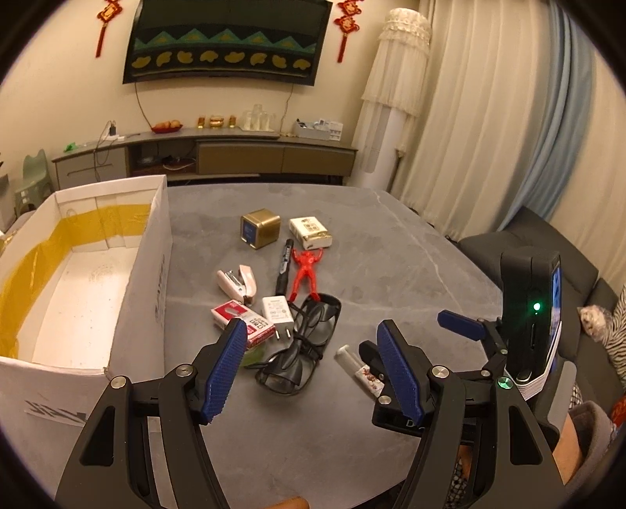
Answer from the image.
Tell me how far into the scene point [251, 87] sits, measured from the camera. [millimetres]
1405 millimetres.
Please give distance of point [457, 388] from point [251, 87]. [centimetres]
193.0 centimetres.
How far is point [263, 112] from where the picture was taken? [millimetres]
1448 millimetres.
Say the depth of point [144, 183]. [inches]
10.9 inches.
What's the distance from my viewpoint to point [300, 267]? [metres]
0.354 metres.
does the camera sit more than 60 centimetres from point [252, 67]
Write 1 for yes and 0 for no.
1
